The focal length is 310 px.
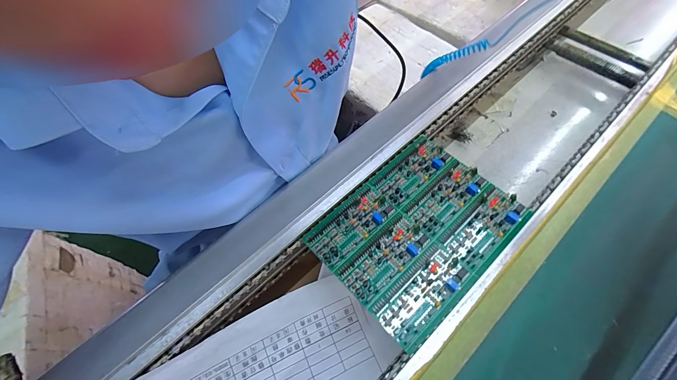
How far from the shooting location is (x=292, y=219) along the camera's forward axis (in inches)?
10.99

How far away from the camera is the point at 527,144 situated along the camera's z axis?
44.7cm

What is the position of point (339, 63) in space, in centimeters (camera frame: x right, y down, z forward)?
(0.1, -9.8, 24.2)

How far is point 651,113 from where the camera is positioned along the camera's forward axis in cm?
31.0

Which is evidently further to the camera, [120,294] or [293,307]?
[120,294]

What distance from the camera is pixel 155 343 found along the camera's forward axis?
0.780 feet

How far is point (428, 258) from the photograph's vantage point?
0.27 meters

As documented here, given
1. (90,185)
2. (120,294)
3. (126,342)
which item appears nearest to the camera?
(90,185)

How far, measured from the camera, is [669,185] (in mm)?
277

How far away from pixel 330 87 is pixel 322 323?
0.742ft

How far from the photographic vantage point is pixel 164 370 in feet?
0.79

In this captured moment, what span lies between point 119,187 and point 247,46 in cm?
12.0

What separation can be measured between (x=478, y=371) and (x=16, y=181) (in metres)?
0.29

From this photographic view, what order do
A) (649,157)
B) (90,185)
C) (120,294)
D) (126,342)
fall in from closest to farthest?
1. (90,185)
2. (126,342)
3. (649,157)
4. (120,294)

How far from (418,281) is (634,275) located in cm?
16.7

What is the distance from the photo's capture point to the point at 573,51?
0.49 m

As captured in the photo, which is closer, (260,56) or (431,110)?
(260,56)

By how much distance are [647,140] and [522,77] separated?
0.26 m

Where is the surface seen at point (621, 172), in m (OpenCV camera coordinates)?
(0.260, -0.016, 0.288)

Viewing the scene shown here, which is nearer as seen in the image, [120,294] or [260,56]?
[260,56]

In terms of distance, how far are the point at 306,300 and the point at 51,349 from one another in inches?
20.71

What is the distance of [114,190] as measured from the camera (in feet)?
0.64

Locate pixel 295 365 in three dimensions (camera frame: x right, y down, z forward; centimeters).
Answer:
(-4.1, 16.7, 29.7)
